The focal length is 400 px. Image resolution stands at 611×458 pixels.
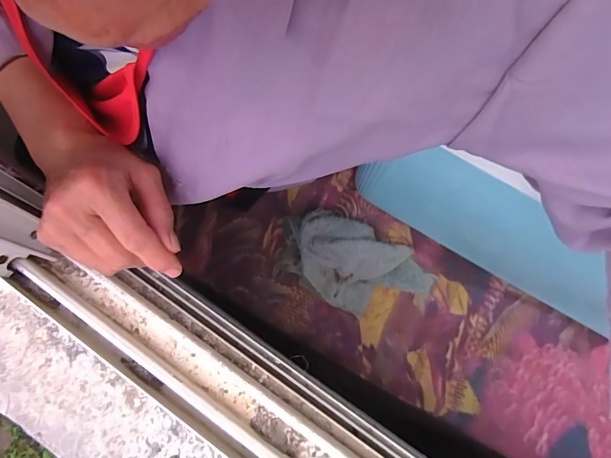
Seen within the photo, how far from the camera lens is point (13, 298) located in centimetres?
32.4

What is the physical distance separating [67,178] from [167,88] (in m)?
0.083

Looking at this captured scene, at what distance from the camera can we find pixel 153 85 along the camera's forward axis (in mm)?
250

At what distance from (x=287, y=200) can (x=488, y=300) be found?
351 mm

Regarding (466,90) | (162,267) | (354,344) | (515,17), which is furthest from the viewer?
(354,344)

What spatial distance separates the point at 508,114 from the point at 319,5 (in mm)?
110

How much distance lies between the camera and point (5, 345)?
320mm

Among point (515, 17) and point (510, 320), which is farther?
point (510, 320)

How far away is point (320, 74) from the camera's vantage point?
191 mm

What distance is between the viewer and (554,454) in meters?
0.614

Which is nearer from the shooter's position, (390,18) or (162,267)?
(390,18)

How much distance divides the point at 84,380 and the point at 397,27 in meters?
0.341

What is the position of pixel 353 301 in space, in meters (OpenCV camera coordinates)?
(0.071, 0.110, 0.629)

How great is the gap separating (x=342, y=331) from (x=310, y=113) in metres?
0.470

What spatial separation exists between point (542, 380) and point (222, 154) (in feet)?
2.028

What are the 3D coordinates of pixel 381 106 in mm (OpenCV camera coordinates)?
(37, -62, 198)

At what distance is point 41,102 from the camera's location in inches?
10.92

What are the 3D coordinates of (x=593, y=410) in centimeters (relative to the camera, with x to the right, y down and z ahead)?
(41.6, 26.2, 64.3)

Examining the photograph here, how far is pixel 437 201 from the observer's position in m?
0.628

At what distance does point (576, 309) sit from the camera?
62.2cm

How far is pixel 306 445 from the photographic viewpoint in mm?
325

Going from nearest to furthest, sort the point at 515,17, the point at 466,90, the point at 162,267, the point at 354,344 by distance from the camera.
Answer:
the point at 515,17, the point at 466,90, the point at 162,267, the point at 354,344
